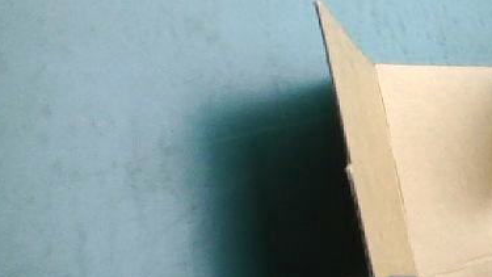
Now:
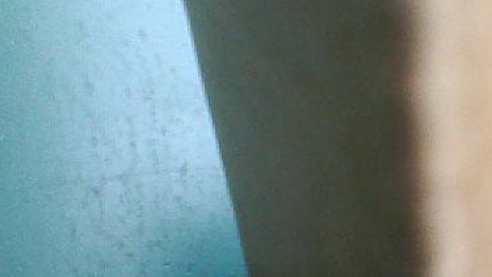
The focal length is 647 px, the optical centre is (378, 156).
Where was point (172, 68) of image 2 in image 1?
[454, 20]
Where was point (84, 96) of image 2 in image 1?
[399, 36]
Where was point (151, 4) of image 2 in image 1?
out of view
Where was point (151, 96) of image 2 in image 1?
[443, 42]
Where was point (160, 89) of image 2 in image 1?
[448, 38]
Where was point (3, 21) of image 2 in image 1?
out of view
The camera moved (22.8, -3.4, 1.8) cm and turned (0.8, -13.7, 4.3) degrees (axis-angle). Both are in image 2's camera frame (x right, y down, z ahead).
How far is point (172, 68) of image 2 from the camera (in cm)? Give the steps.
Same point in image 1: (454, 20)
Lens distortion: small
Corrected for the turn = (454, 20) rotated by (-0.8, 13.7, -4.3) degrees = (607, 10)
Disparity in x = 607 − 172 = 435 px
Pixels from centre = 607 − 378 = 229 px
Depth = (focal length × move right − pixels from centre × move ahead) / disparity = (647 × 22.8 − 229 × 1.8) / 435 = (14751.6 − 412.2) / 435 = 14339.4 / 435 = 33.0 cm
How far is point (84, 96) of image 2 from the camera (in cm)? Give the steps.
Same point in image 1: (399, 36)
Lens distortion: small
Corrected for the turn = (399, 36) rotated by (-0.8, 13.7, -4.3) degrees = (549, 34)
Disparity in x = 549 − 84 = 465 px
Pixels from centre = 549 − 378 = 171 px
Depth = (focal length × move right − pixels from centre × move ahead) / disparity = (647 × 22.8 − 171 × 1.8) / 465 = (14751.6 − 307.8) / 465 = 14443.8 / 465 = 31.1 cm
